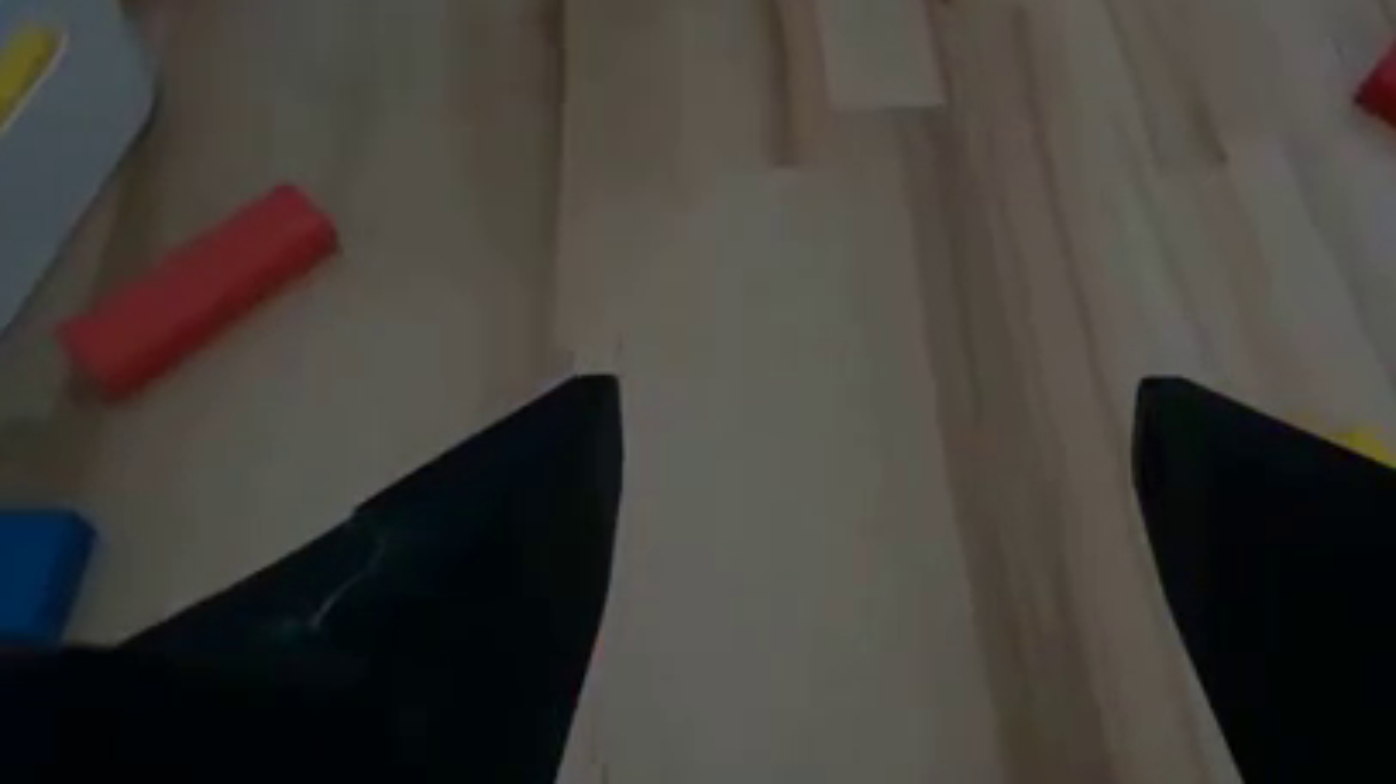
Any idea how wide the red block at (245, 259) is? No need to be exact. Answer: 27 mm
What depth does the camera see the red block at (245, 259) at? No need to be exact. Answer: 328 mm
